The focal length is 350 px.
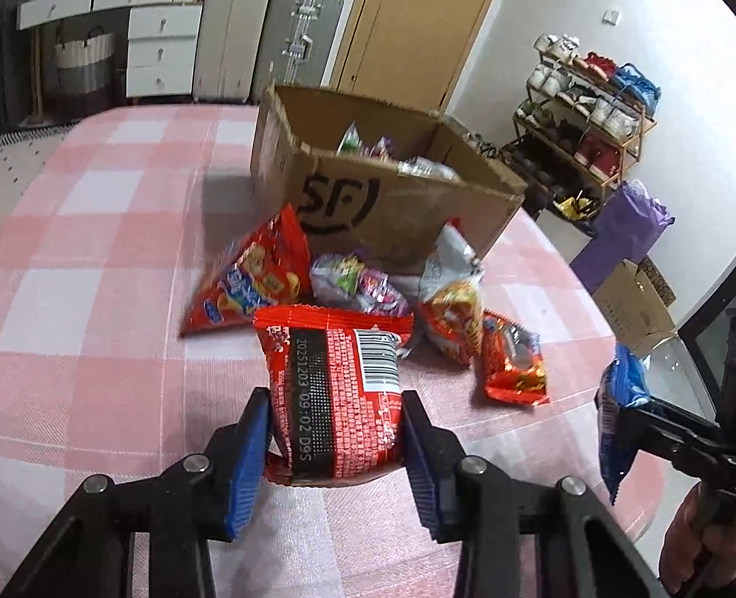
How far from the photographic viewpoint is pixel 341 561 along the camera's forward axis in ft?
0.59

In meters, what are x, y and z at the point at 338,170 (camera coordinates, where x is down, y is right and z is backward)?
(-0.100, -0.021, -0.259)

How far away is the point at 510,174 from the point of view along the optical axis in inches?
83.62

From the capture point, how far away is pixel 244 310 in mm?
249

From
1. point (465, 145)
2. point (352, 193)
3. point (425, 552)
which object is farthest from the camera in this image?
point (465, 145)

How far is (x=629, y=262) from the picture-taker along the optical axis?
146.0 cm

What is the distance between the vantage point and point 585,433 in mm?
319

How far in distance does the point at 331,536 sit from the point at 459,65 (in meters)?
3.86

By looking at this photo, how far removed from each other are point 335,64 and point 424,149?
2.93m

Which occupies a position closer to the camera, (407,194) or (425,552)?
(425,552)

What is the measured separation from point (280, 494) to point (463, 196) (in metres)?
0.29

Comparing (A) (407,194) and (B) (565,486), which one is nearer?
(B) (565,486)

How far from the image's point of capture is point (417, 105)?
10.513ft

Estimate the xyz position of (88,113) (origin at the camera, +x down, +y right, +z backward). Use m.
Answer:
(-1.222, -1.744, -1.447)

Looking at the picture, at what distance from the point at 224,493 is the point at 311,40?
243.4cm

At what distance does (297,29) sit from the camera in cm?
166.7

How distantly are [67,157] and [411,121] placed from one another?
0.52m

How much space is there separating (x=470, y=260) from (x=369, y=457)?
0.25 meters

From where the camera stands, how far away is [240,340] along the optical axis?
0.26m

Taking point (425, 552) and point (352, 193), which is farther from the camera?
point (352, 193)

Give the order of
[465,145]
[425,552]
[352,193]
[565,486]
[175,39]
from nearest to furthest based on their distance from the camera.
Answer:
[565,486], [425,552], [352,193], [465,145], [175,39]

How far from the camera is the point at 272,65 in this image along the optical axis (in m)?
1.83

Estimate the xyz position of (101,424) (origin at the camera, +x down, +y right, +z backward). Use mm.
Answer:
(86, -182, -177)
